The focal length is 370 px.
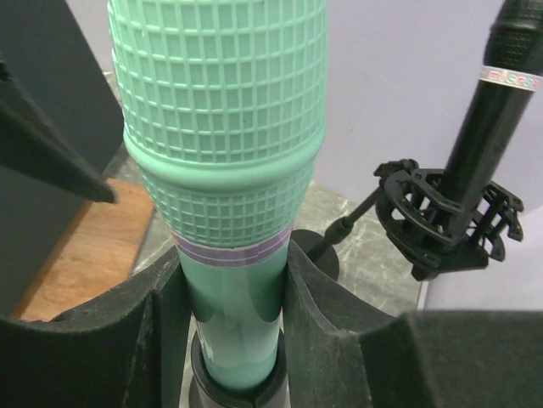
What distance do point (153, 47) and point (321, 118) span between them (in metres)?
0.04

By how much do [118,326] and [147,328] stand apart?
0.61 inches

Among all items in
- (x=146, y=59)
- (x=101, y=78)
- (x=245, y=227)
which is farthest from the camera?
(x=101, y=78)

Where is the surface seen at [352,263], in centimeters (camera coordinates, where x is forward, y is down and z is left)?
(60.3, 9.6, -12.9)

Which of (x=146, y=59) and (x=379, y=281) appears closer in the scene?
(x=146, y=59)

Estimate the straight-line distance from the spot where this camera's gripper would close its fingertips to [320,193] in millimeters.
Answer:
517

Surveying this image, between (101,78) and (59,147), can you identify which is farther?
(101,78)

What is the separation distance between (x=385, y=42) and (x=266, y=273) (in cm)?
41.8

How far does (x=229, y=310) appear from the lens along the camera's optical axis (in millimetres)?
113

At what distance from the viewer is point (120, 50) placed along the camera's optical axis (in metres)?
0.06

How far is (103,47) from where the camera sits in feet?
2.07

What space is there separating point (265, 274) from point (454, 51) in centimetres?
41.8

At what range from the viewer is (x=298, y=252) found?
0.416ft

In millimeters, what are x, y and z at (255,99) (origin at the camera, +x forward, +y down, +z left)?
(65, -18, 3)

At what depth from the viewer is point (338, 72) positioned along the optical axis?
0.49 m

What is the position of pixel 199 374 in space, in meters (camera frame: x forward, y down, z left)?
(0.157, 0.073, 0.031)

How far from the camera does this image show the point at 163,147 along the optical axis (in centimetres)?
7.0

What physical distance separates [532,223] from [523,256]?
0.168 ft

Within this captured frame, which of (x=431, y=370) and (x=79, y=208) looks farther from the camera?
(x=79, y=208)

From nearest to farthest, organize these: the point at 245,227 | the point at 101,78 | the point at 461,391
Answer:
the point at 461,391 → the point at 245,227 → the point at 101,78

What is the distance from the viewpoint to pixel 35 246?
0.43 meters

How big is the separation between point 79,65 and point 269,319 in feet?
1.49

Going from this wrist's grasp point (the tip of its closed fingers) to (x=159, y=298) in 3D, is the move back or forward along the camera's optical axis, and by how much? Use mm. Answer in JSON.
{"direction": "back", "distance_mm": 60}

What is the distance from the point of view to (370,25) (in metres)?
0.43

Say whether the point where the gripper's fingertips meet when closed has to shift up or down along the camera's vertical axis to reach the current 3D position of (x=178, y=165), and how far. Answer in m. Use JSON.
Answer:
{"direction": "up", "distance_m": 0.026}

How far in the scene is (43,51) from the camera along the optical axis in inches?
15.34

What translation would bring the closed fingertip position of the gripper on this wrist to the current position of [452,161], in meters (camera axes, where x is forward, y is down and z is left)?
(0.138, -0.051, -0.152)
